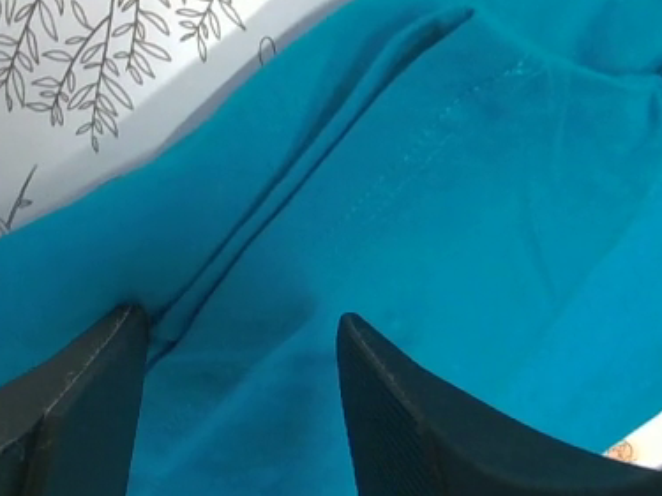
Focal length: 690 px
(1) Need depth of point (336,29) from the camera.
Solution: 143mm
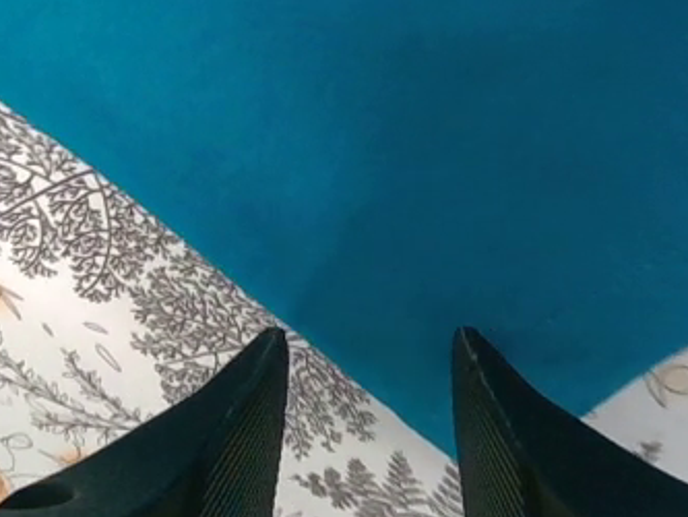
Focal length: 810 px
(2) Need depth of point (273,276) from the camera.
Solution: 164mm
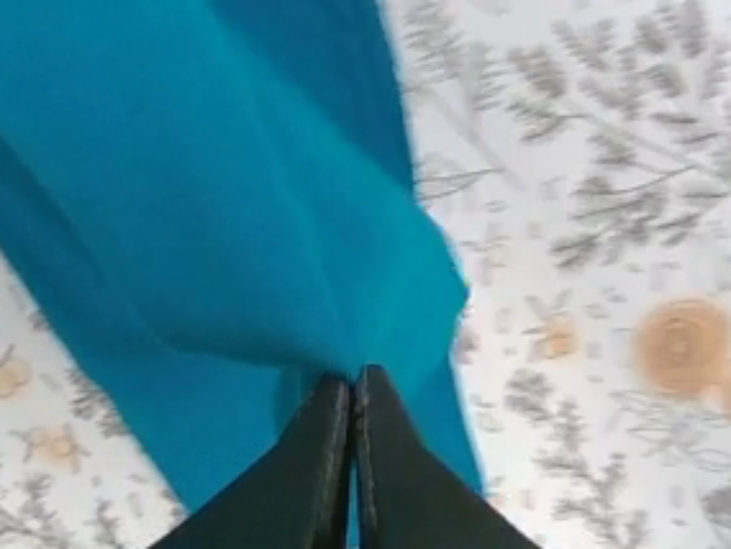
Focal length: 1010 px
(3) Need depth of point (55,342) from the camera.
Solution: 333mm
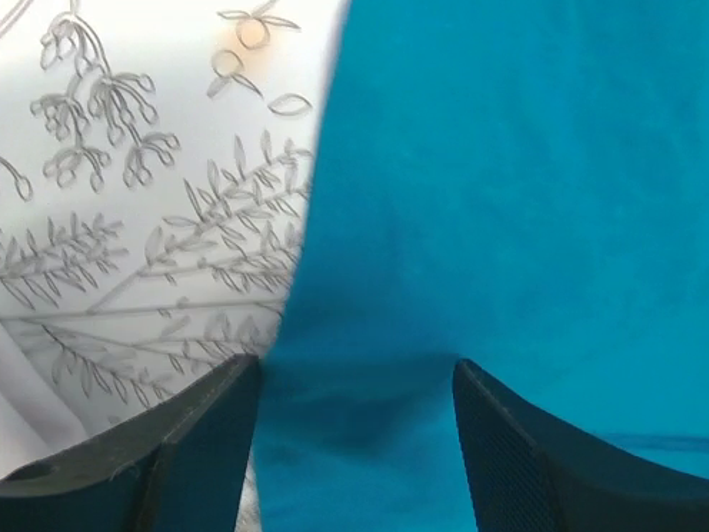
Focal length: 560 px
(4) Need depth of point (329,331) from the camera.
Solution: 151mm
